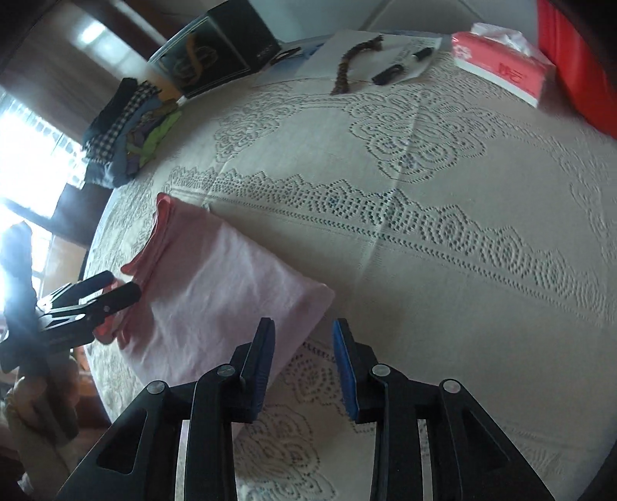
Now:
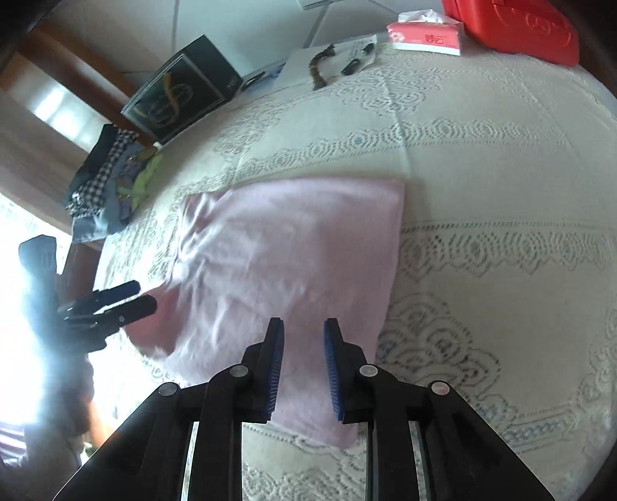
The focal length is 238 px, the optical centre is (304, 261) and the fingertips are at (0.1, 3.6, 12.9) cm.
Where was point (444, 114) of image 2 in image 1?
[463, 201]
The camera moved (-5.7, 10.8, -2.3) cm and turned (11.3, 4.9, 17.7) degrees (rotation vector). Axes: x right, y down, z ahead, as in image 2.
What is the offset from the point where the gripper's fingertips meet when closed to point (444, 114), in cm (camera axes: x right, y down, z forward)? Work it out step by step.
In image 1: (463, 201)
Lens distortion: too large to triangulate
Depth ≈ 18.0 cm
Right of the camera ≈ 14.5 cm
Down from the camera ≈ -15.4 cm
Offset = (right, down, depth) − fingertips = (14.5, -15.4, 18.0) − (0.1, 3.6, 12.9) = (14.4, -19.0, 5.1) cm
Between the fingers? no
